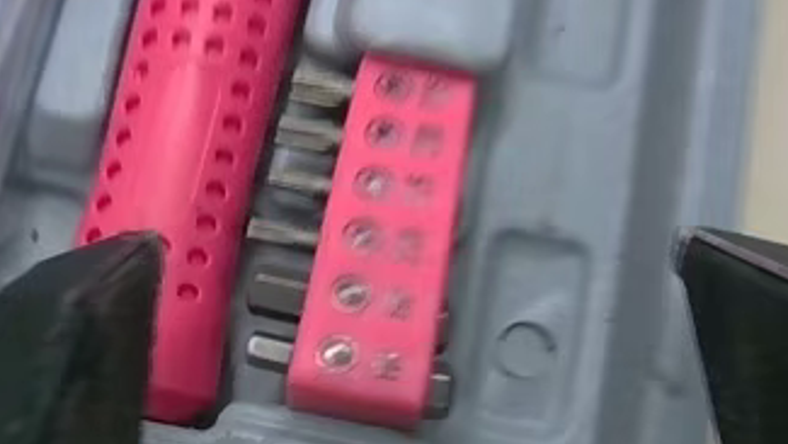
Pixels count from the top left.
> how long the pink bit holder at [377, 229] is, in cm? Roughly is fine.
Roughly 5 centimeters.
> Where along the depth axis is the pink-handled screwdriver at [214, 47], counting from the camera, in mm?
Roughly 128 millimeters.
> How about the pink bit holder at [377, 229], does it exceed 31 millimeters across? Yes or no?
No.
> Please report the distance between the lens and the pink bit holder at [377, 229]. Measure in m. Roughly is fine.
Roughly 0.12 meters.
